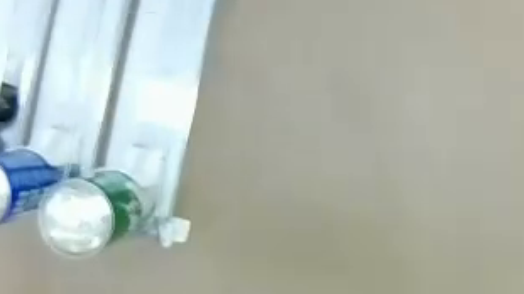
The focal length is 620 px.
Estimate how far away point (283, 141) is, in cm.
51.0
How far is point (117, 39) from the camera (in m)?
0.506
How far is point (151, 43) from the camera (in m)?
0.504
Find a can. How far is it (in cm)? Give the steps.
Pixel: (85, 215)
Edges: (78, 178), (108, 242)
Size in the image = sqrt((108 - 78)^2 + (242 - 178)^2) = 71 px
True size: about 4.5 cm
Distance from the camera = focal length * true size / size in the image = 620 * 4.5 / 71 = 39.3 cm
